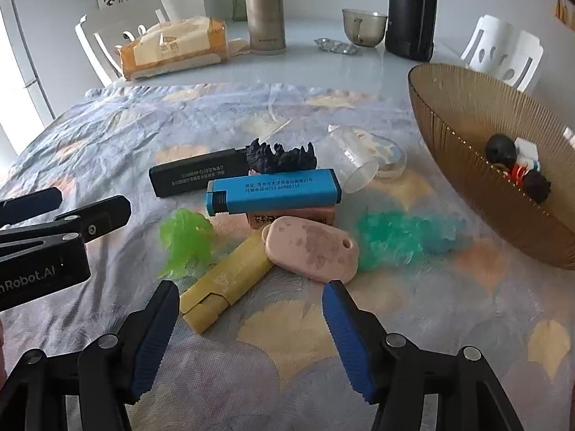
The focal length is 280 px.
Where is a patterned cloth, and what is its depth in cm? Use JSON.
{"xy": [291, 368], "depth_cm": 12.2}
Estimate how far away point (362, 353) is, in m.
0.071
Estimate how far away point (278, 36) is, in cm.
43.2
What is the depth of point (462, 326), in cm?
11.7
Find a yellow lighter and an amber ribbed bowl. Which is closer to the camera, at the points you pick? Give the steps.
Yellow lighter: at (228, 282), depth ≈ 14.6 cm
Amber ribbed bowl: at (471, 147), depth ≈ 11.1 cm
Compare the depths: 11.1 < 14.6
Answer: amber ribbed bowl
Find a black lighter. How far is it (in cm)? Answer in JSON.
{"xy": [196, 174], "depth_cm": 20.6}
